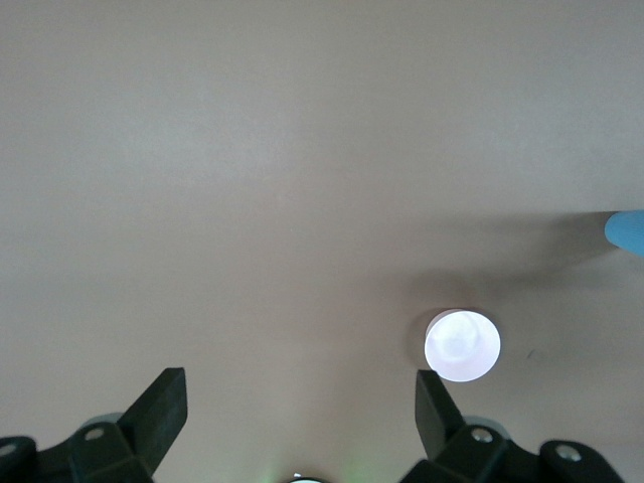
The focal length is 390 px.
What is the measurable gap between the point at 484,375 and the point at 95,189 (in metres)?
0.717

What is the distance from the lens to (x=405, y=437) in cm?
68.9

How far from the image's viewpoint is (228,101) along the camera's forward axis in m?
0.594

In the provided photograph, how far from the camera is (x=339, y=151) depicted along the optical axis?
0.603 m

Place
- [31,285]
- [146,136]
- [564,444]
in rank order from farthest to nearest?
[31,285], [146,136], [564,444]

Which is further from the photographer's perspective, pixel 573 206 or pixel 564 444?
pixel 573 206

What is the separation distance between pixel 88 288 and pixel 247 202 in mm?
312

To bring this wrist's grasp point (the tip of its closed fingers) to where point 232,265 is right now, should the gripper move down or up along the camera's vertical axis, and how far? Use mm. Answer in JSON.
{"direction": "up", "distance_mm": 31}

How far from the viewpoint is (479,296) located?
2.096 ft

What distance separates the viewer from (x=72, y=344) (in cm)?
67.4

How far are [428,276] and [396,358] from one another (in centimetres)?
15.2

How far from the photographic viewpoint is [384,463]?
0.699 metres

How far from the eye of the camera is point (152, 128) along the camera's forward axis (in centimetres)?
60.4

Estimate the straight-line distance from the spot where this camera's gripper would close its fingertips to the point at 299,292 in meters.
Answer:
0.483

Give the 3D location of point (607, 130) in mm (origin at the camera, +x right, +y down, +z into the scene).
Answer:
(428, -175, 586)

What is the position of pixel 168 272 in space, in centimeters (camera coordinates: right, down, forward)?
(-26.0, 4.4, 64.6)

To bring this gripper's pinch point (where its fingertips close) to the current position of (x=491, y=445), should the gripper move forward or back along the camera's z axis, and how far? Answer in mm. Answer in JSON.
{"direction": "back", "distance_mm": 65}

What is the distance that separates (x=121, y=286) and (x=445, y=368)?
1.840ft

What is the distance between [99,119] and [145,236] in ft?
0.640

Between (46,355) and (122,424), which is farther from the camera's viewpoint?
(46,355)

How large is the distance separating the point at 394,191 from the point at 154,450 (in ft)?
1.754

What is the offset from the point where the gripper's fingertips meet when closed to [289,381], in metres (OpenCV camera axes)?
(-0.052, 0.174, 0.511)

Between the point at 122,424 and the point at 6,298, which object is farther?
the point at 6,298

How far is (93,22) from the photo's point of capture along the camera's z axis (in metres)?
0.579

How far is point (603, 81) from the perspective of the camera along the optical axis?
57.3 centimetres

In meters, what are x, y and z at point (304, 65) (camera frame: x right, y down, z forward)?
(-0.031, -0.270, 0.582)

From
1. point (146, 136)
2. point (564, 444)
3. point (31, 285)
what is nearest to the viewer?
point (564, 444)
